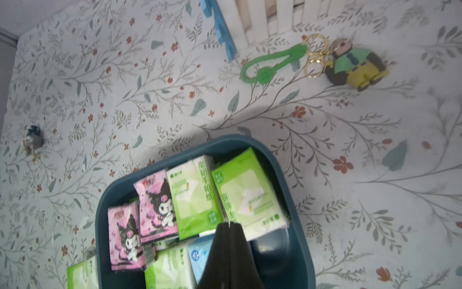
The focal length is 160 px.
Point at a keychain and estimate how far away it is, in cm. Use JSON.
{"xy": [356, 67], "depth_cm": 17.6}
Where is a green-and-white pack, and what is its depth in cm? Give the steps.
Pixel: (246, 191)
Opposite edges: (224, 208), (272, 185)
Apparent size = sqrt((272 - 224)^2 + (208 - 185)^2) = 53 px
True size: about 5.2 cm
Depth = focal length * true size / apparent size = 160 * 5.2 / 53 = 15.7 cm
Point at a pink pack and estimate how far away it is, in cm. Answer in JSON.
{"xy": [157, 219], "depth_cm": 18.3}
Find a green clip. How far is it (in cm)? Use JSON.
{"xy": [296, 52], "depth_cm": 21.4}
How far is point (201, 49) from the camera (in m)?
0.276
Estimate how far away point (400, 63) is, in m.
0.181
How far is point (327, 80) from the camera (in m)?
0.203
